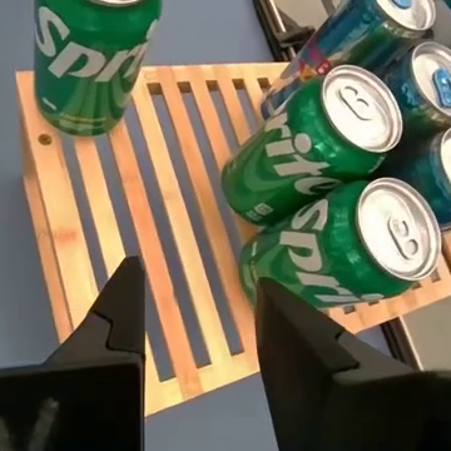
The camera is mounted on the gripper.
<question>depth check: the green beverage can at (347, 252) vs the silver-and-blue can at (372, 29), which is farther
A. the silver-and-blue can
B. the green beverage can</question>
<answer>A</answer>
<question>How long is the green beverage can at (347, 252) in actual size?
A. 122mm
B. 298mm
C. 78mm
D. 191mm</question>
<answer>A</answer>
<question>Does the width of the green beverage can at (347, 252) exceed 30mm?
A. No
B. Yes</question>
<answer>B</answer>
